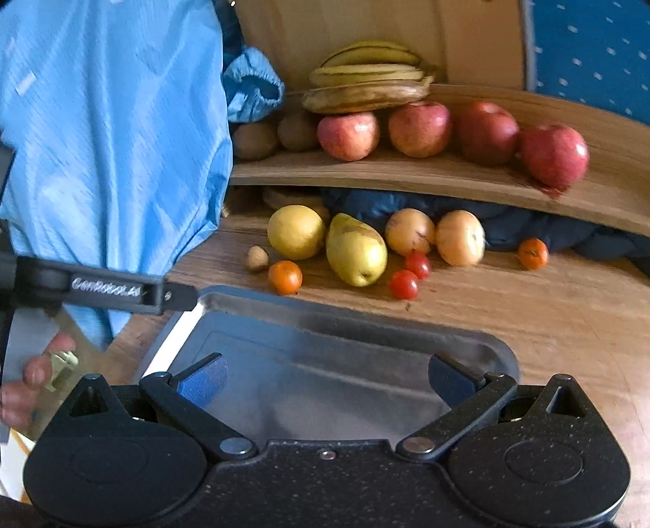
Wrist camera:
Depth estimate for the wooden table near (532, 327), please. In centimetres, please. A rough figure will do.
21

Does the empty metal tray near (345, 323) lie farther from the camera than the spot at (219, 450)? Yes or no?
yes

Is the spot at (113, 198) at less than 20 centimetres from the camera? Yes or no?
no

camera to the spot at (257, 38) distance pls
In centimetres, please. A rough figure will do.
34

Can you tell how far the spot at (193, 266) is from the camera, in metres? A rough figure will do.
0.37

